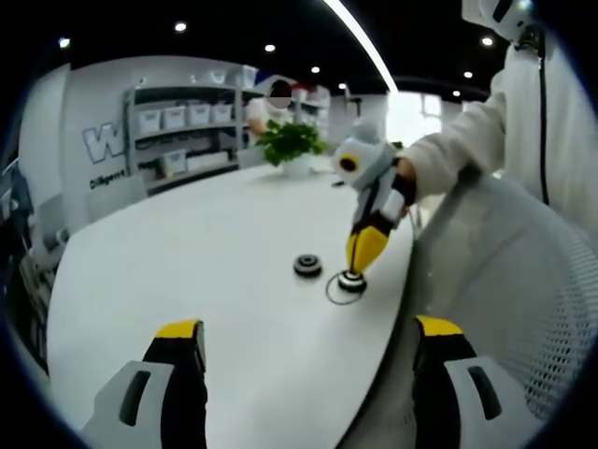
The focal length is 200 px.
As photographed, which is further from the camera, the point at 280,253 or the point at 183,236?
the point at 183,236

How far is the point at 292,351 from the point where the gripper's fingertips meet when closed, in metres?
0.096

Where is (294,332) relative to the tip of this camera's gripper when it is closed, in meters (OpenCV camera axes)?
(-0.014, 0.057, 0.088)

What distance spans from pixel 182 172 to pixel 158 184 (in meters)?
0.395

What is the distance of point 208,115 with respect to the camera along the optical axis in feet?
6.242

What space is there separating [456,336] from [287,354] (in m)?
0.163

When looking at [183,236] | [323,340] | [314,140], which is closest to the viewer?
[323,340]

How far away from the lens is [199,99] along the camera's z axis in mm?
2050

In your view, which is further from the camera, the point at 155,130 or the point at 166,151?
the point at 166,151

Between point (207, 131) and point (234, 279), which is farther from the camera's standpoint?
point (207, 131)

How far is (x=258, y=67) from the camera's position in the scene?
269.5 centimetres

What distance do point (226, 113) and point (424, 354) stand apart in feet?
8.896

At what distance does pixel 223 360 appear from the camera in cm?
16.3

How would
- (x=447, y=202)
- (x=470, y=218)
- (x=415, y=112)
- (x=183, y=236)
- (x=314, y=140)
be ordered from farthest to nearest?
1. (x=415, y=112)
2. (x=314, y=140)
3. (x=183, y=236)
4. (x=447, y=202)
5. (x=470, y=218)

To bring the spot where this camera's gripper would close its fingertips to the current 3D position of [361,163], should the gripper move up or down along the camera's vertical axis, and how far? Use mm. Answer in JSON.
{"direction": "up", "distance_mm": 143}

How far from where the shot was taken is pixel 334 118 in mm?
4699

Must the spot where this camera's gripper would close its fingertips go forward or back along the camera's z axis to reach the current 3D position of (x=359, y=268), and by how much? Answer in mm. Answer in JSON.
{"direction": "forward", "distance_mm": 81}

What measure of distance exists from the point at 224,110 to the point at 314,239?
243.1cm

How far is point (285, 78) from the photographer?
324.3 centimetres

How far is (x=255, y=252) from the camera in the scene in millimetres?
362

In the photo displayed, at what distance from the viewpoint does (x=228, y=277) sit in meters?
0.294

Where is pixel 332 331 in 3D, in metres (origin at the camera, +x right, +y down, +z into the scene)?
(0.032, 0.115, 0.204)

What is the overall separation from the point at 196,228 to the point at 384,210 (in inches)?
17.65

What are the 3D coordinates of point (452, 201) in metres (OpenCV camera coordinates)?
(0.288, -0.055, 0.306)

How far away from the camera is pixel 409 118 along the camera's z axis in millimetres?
3931

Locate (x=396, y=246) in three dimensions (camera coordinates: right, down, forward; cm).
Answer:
(18.4, 3.3, 36.6)

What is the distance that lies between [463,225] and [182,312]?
43.6 cm
